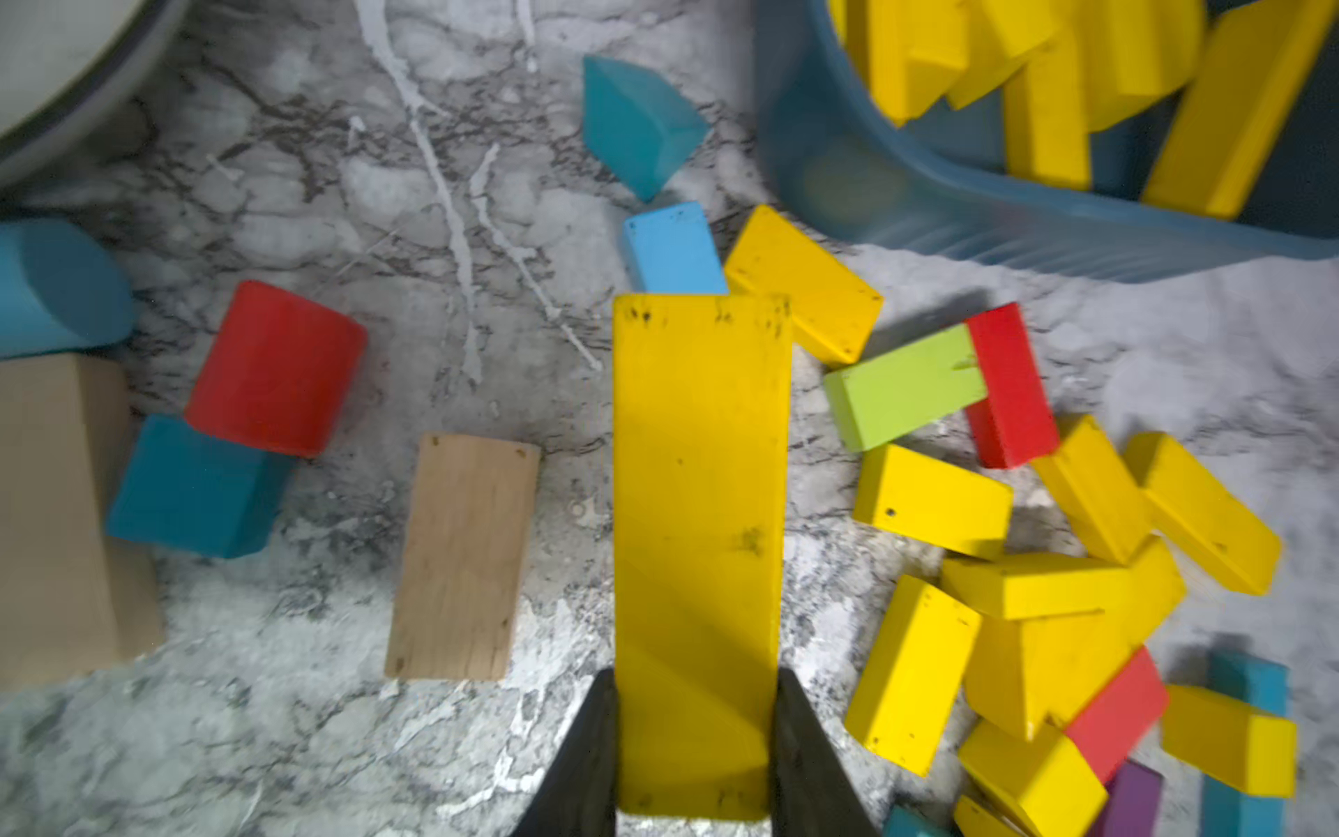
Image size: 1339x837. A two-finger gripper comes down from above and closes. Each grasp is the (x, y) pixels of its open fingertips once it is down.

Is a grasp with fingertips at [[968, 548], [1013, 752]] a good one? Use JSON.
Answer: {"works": false, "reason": "blocked"}

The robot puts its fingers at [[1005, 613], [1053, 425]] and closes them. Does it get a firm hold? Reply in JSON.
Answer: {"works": false, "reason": "finger_hits_object"}

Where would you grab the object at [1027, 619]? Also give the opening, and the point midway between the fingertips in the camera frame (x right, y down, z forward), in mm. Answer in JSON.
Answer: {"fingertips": [[1027, 527], [1067, 710]], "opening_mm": 68, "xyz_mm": [140, 70, 180]}

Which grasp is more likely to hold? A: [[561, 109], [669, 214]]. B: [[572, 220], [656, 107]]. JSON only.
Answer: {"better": "A", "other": "slips"}

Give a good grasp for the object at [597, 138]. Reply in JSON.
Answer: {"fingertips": [[577, 89], [669, 217]]}

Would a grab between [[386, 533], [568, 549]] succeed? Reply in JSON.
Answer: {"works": true}

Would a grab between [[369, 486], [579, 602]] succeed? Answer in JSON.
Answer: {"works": true}

